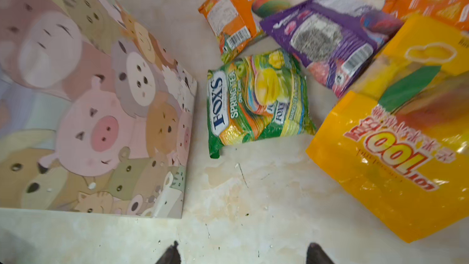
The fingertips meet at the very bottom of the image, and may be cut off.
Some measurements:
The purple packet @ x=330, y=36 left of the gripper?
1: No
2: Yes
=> 1
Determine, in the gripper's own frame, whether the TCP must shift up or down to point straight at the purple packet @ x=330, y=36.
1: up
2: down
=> 1
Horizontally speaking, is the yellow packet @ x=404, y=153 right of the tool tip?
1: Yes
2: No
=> 1
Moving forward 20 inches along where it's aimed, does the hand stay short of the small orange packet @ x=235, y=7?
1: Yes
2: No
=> 2
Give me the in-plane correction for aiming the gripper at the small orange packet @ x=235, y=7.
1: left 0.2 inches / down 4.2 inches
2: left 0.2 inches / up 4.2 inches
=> 2
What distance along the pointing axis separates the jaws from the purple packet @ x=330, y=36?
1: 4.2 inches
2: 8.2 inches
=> 2
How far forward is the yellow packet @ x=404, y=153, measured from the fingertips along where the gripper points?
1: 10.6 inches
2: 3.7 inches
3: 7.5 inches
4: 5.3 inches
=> 2
